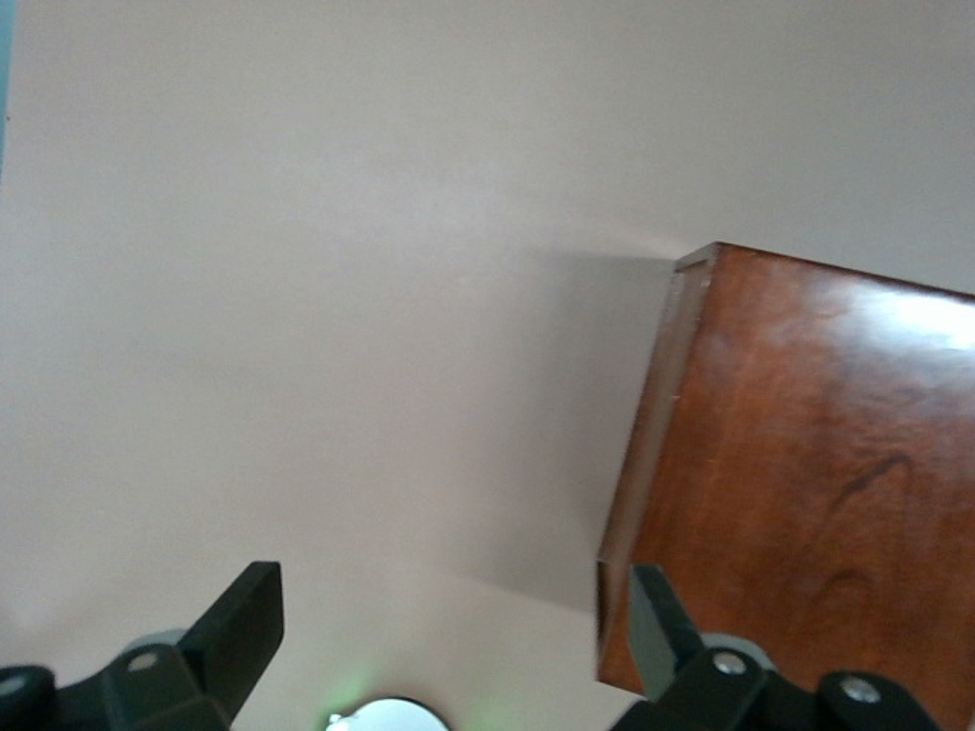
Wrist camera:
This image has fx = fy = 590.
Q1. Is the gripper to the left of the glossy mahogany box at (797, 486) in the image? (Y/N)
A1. Y

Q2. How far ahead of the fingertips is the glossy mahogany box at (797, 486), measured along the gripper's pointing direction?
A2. around 247mm

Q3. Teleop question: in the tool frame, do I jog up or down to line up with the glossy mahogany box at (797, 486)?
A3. down

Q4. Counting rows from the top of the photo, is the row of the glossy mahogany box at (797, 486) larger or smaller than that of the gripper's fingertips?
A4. smaller

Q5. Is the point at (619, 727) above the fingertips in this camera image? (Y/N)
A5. N

